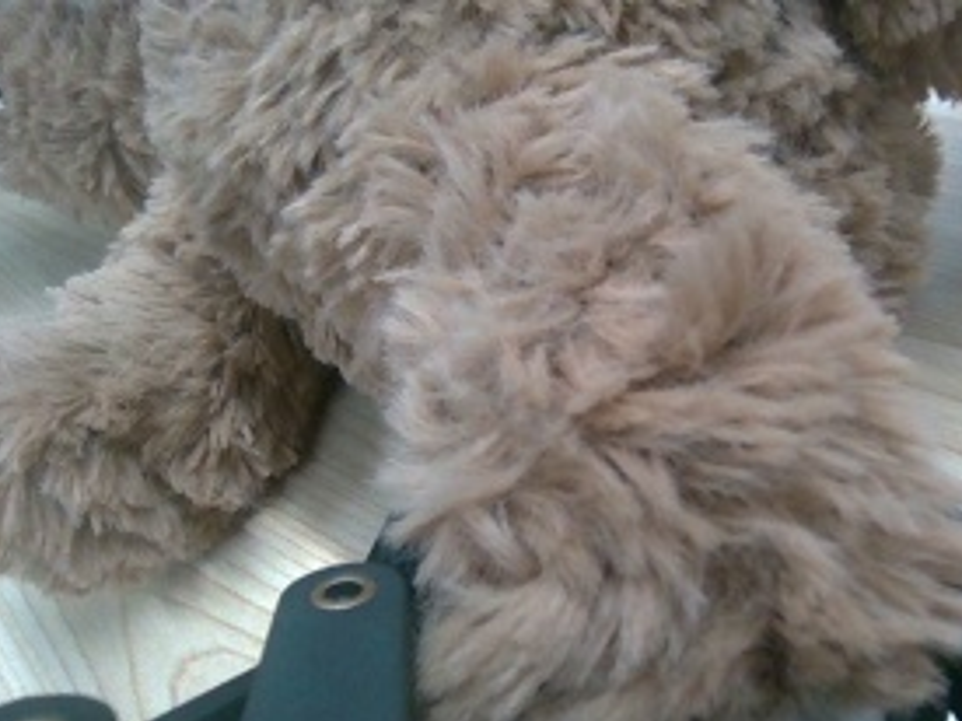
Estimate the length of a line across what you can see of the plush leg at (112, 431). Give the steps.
Physical size ≈ 5.6 cm
Opposite edges: (9, 325), (214, 536)
Size in pixels = sqrt((214 - 9)^2 + (536 - 325)^2) = 294 px
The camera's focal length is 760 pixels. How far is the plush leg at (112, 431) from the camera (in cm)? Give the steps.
Depth = focal length * physical size / size in pixels = 760 * 5.6 / 294 = 14.5 cm
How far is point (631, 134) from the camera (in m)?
0.082
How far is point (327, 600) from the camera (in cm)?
7.3
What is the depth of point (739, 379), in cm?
7.0
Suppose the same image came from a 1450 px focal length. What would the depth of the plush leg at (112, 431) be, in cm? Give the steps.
Depth = focal length * physical size / size in pixels = 1450 * 5.6 / 294 = 27.6 cm
